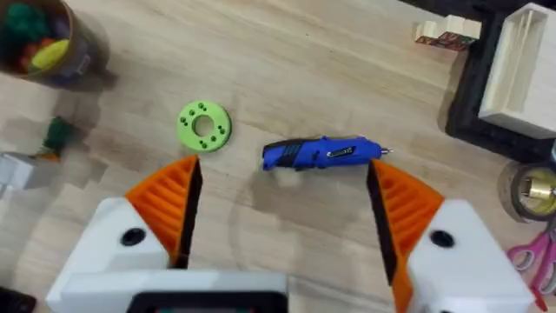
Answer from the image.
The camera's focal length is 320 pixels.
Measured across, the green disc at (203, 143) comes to 9 cm.
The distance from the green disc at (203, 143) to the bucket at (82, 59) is 23 cm.
